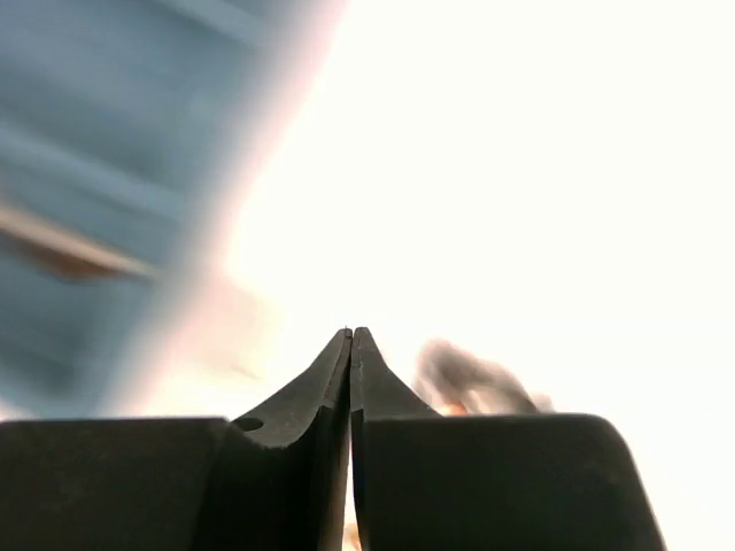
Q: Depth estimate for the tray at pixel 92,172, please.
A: 31.0 cm
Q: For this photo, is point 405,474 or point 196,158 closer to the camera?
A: Point 405,474
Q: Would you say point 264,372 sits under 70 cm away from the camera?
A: Yes
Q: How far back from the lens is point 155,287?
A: 32.2 cm
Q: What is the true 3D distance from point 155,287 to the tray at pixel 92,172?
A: 8.9 cm
